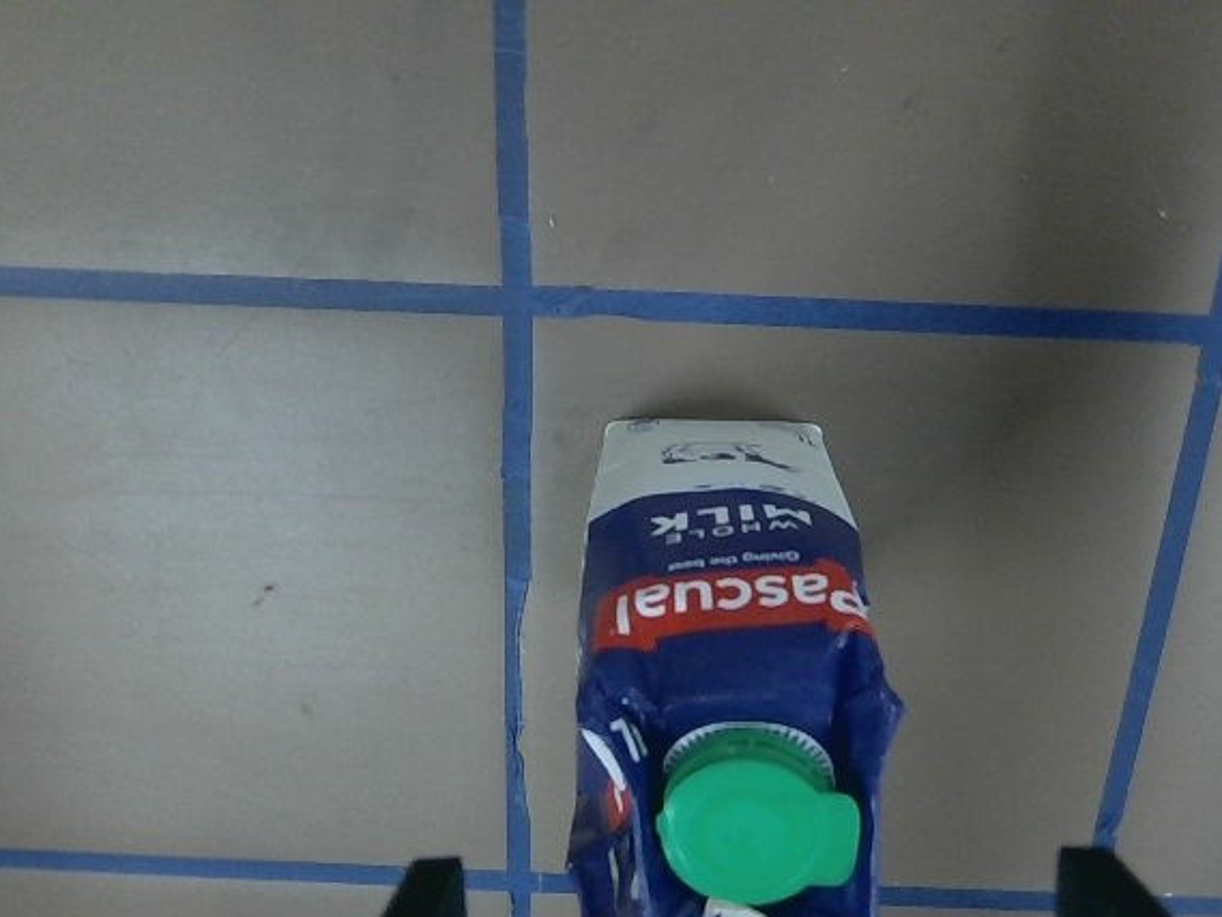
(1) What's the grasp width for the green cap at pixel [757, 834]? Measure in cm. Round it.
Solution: about 3 centimetres
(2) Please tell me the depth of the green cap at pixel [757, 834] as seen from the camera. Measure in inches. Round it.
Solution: about 7 inches
